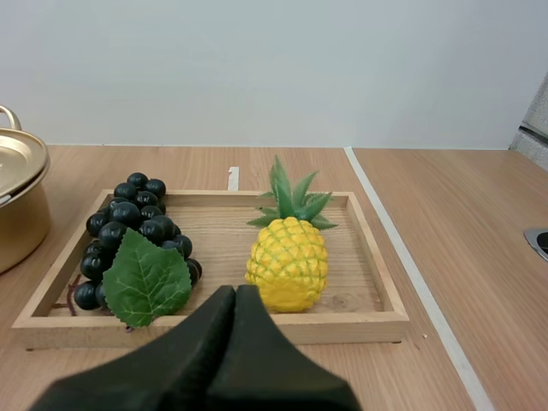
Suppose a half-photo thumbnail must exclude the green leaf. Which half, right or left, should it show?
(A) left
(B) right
(B)
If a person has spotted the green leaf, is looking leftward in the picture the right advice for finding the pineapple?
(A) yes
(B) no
(B)
